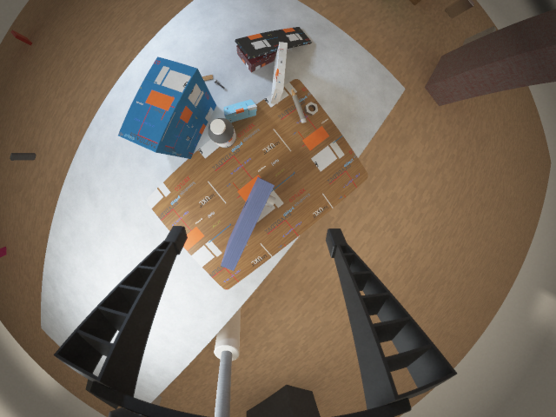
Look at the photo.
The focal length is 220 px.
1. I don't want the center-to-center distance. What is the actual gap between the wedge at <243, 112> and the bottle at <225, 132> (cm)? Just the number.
1.0
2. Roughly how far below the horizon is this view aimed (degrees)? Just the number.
78
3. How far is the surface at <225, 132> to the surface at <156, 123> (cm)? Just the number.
15.0
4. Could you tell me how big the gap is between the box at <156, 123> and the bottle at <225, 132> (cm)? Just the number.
3.5
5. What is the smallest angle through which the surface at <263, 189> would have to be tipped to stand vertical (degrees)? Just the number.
90
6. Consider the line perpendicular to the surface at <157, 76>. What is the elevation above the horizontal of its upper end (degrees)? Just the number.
90
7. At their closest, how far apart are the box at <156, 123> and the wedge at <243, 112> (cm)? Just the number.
2.0
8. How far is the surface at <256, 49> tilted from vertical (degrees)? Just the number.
70
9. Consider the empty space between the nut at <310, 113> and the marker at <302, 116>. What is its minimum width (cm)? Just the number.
0.8
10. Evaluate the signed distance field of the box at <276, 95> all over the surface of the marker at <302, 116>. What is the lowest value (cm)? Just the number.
3.1
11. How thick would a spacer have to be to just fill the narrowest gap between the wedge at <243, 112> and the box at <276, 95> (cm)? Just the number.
4.7
